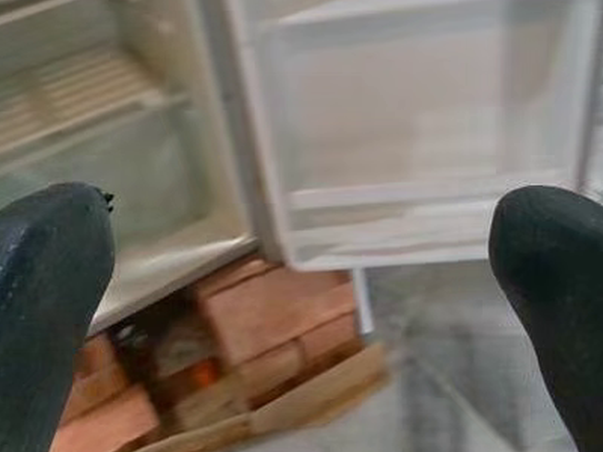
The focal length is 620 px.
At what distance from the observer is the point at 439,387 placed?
0.988 m

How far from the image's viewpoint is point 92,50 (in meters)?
0.970

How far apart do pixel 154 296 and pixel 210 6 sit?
1.392 ft

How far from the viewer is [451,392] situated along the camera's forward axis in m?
0.979

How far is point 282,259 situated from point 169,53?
13.69 inches

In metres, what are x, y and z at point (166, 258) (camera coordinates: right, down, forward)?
(-0.205, 0.048, 0.935)

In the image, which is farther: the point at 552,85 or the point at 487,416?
the point at 487,416

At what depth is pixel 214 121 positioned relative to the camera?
0.830 meters

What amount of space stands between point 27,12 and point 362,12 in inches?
16.12

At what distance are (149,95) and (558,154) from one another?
1.740 feet

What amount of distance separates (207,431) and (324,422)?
179 mm

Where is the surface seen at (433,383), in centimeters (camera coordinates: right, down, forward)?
(20.4, 24.3, 99.4)

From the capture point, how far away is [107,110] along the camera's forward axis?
32.26 inches

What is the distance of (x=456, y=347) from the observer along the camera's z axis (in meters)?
1.040

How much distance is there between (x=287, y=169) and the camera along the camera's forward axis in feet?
2.457

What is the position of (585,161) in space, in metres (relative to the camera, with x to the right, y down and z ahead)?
(0.335, -0.077, 0.744)

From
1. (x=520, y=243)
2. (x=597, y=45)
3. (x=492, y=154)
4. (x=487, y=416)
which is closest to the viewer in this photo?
(x=520, y=243)

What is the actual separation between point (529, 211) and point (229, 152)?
764 mm

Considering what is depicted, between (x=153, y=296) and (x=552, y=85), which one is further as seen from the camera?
(x=153, y=296)

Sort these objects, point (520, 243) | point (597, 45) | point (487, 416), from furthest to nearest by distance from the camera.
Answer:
point (487, 416) > point (597, 45) > point (520, 243)

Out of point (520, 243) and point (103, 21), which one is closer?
point (520, 243)

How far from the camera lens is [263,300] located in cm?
91.8

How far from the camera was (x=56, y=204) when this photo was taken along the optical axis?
81 mm
